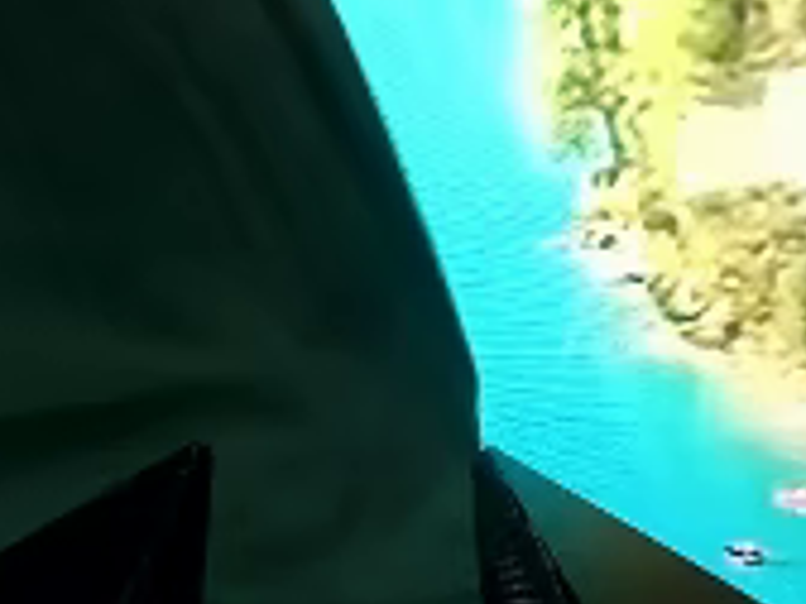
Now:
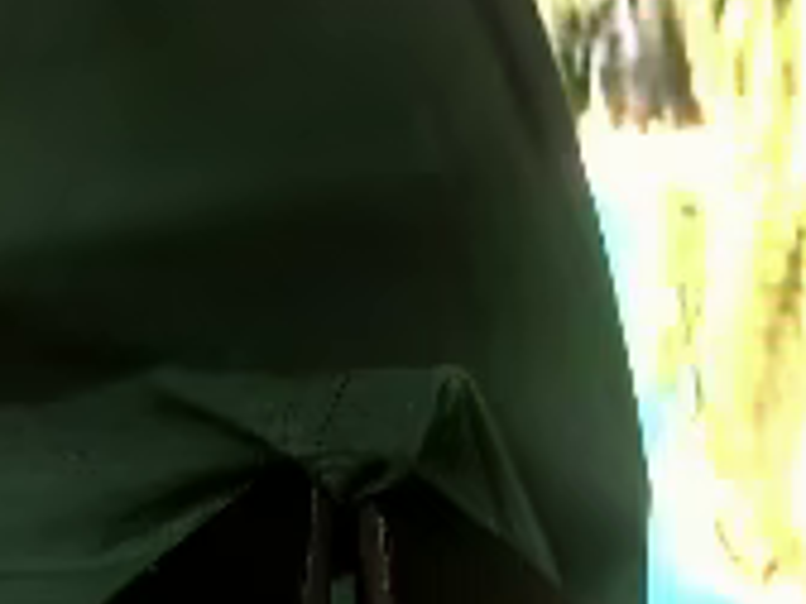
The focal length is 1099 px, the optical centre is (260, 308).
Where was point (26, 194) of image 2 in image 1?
out of view
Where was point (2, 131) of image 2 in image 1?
out of view
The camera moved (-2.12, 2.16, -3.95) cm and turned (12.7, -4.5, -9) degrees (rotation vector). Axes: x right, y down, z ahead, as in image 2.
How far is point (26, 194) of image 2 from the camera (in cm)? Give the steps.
Match in image 1: out of view, so can't triangulate
Estimated depth ≈ 21.9 cm
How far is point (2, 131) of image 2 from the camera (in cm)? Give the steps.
Match in image 1: out of view, so can't triangulate
Estimated depth ≈ 22.0 cm
